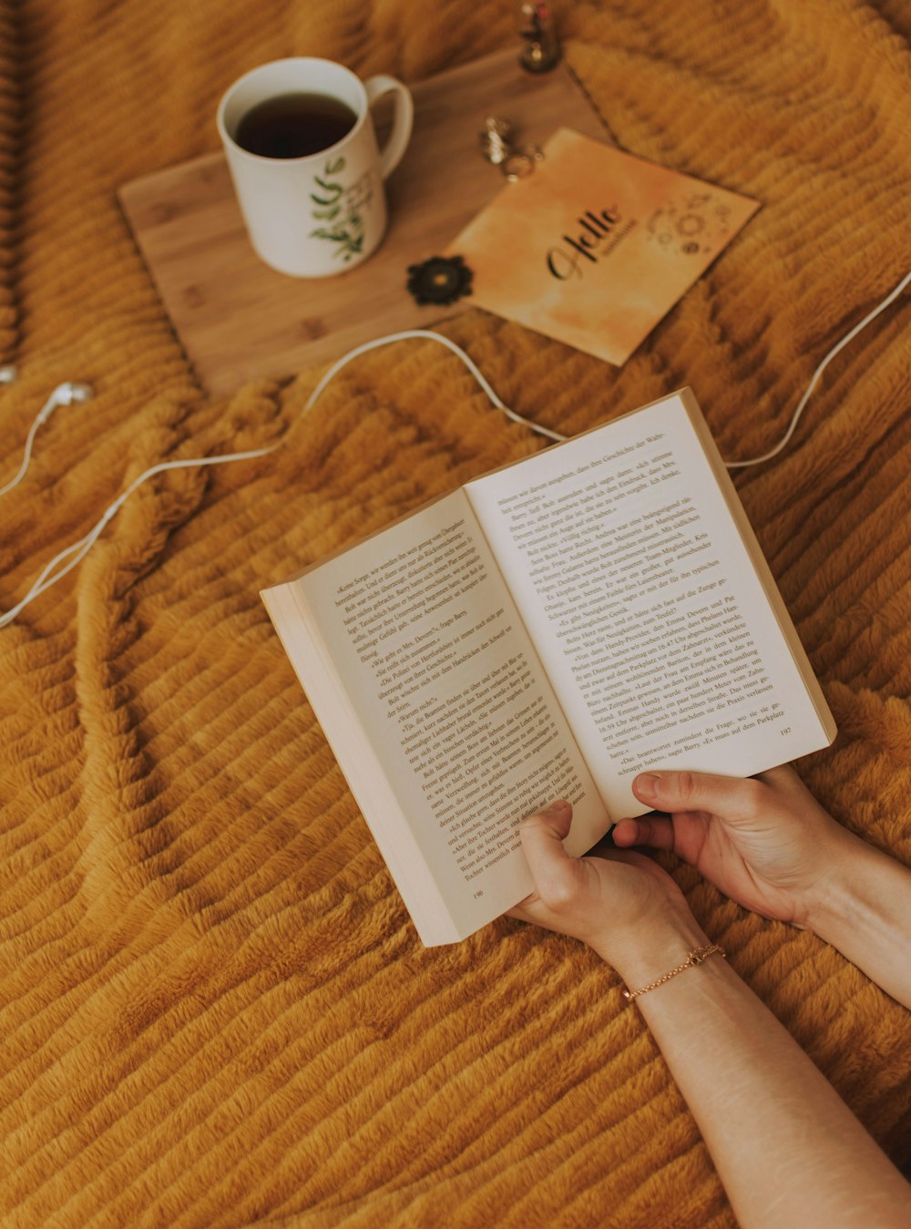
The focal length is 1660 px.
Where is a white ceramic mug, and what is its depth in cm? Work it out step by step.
Location: (319, 182)
Edges: (313, 275), (316, 59)
Apparent span = √((316 − 313)² + (275 − 59)²) = 216 px
Physical span ≈ 12.3 cm
Distance = focal length × physical span / apparent span = 1660 × 12.3 / 216 = 94.5 cm
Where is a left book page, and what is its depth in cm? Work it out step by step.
Location: (435, 711)
Edges: (376, 535), (502, 911)
Apparent span = √((502 − 376)² + (911 − 535)²) = 397 px
Physical span ≈ 18.5 cm
Distance = focal length × physical span / apparent span = 1660 × 18.5 / 397 = 77.4 cm
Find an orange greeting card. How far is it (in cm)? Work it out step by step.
Location: (595, 243)
Edges: (472, 268), (757, 207)
Apparent span = √((757 − 472)² + (268 − 207)²) = 291 px
Physical span ≈ 17.5 cm
Distance = focal length × physical span / apparent span = 1660 × 17.5 / 291 = 99.8 cm
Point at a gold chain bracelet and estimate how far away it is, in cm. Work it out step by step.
Location: (680, 968)
Edges: (625, 998), (721, 947)
Apparent span = √((721 − 625)² + (998 − 947)²) = 109 px
Physical span ≈ 5.3 cm
Distance = focal length × physical span / apparent span = 1660 × 5.3 / 109 = 80.7 cm
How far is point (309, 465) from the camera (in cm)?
96.4
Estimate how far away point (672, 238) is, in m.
0.994
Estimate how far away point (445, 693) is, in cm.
78.1
